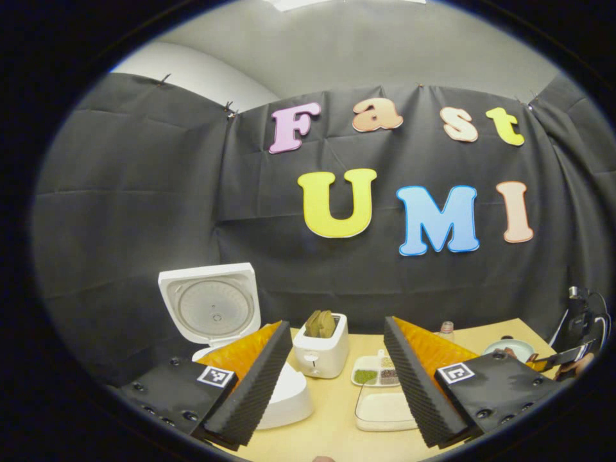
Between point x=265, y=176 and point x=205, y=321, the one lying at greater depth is point x=265, y=176.
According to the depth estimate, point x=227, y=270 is 46.6 cm from the camera.
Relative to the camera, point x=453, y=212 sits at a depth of 69.2 cm.
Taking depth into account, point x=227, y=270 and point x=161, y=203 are 67.7 cm apart.
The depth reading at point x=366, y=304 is 83.9 cm.
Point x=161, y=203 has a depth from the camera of 80.7 cm.
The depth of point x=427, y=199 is 73.9 cm.
